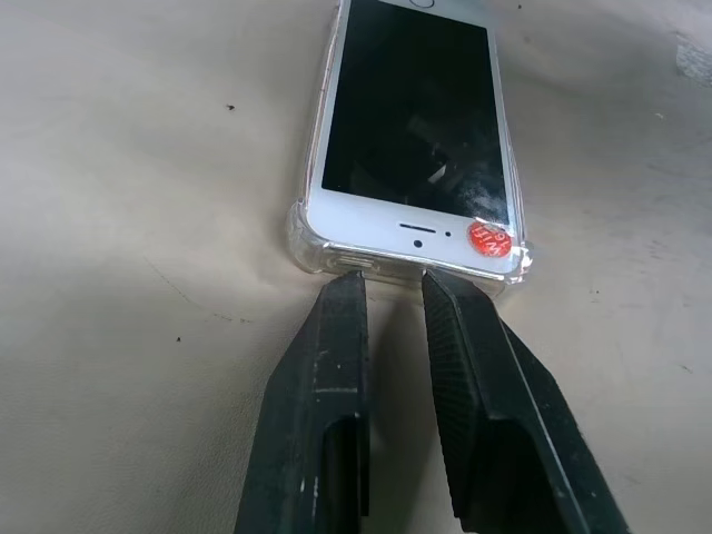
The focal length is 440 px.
Please tell me the depth of the surface at (x=65, y=193) as seen from the camera.
Answer: I'd say 101 mm.
What is the distance between the camera and the surface at (x=43, y=389)?
Answer: About 81 mm from the camera.
Give the pixel coordinates of a small red sticker. Not visible? Then just say 'skip'.
Answer: (x=490, y=237)
